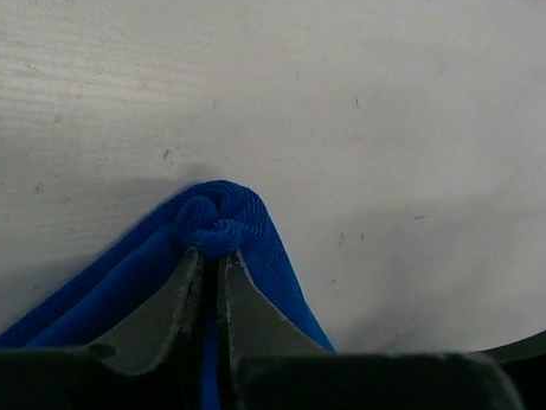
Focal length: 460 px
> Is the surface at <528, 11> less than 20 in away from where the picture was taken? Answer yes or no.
yes
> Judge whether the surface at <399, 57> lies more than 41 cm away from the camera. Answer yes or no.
no
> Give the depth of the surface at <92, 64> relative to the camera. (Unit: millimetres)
141
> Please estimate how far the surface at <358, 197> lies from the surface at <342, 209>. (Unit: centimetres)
1.2
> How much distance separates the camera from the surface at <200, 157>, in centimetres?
17.0
